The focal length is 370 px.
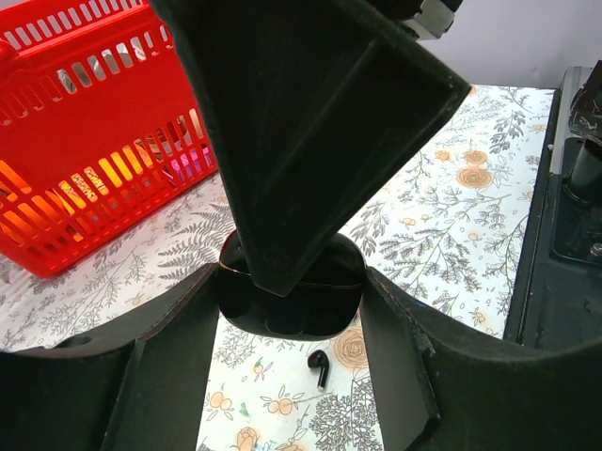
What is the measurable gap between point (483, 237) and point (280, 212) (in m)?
0.342

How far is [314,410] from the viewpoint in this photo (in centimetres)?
29.4

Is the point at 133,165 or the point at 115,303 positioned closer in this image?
the point at 115,303

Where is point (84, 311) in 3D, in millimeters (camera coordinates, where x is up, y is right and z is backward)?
(-93, -236, -411)

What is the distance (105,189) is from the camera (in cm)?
44.2

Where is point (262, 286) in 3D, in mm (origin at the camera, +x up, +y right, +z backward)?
(-18, -10, -117)

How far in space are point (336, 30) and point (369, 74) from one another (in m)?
0.012

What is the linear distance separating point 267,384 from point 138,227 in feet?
0.954

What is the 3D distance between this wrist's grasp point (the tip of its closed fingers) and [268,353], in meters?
0.210

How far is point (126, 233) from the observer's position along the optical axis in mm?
491

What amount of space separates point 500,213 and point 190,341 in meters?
0.391

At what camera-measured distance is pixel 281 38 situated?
8.2cm

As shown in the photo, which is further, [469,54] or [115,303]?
[469,54]

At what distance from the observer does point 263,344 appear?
0.343 m

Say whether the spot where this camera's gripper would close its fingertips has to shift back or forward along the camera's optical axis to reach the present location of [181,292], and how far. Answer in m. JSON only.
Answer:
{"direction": "back", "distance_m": 0.041}

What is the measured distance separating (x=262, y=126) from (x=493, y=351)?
0.070 m

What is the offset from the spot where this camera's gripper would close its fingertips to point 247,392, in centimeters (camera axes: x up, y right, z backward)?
(-12.2, -3.8, -16.5)

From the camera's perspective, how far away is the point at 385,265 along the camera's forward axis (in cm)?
37.9

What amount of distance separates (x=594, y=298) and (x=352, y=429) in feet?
0.783

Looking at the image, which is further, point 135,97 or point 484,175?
point 484,175

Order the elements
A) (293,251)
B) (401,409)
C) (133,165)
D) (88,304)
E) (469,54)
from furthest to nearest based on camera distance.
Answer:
(469,54) > (133,165) > (88,304) > (293,251) > (401,409)

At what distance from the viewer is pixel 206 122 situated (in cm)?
8.8

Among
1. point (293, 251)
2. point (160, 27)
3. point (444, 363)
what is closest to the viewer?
point (444, 363)

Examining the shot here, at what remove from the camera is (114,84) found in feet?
1.247

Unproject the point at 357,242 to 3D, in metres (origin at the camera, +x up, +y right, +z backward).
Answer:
(-0.015, 0.071, -0.406)

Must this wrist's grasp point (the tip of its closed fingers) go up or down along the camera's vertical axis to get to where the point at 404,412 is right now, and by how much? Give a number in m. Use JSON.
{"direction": "down", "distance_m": 0.026}

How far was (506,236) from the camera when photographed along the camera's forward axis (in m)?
0.376
